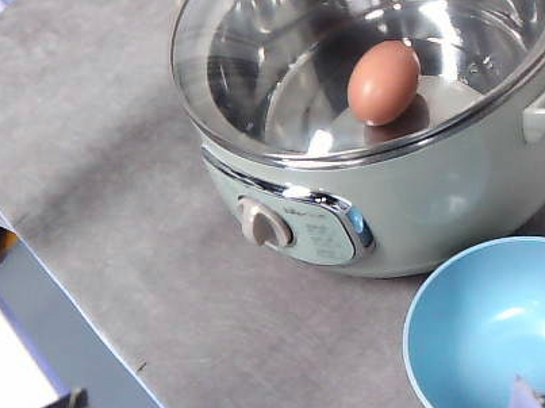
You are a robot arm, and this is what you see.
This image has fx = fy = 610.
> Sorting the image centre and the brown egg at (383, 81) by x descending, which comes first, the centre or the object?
the object
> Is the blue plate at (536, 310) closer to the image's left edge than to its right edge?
no
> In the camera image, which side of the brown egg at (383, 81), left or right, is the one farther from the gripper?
right
